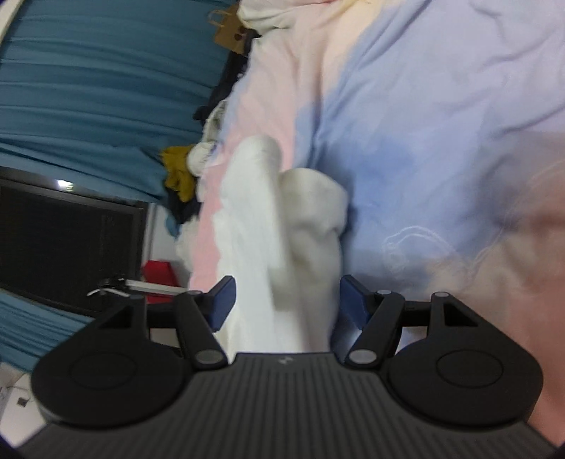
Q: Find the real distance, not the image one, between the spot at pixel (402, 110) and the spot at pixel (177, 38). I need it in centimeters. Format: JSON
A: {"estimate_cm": 167.1}
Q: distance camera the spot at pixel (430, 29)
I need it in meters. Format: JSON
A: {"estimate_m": 0.136}
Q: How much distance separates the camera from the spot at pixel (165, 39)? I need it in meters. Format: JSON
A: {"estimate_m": 1.189}
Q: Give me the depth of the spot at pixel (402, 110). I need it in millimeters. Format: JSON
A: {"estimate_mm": 155}
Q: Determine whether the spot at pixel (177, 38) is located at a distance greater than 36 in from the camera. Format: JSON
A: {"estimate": true}
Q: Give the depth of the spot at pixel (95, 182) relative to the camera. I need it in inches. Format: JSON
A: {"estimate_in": 44.7}
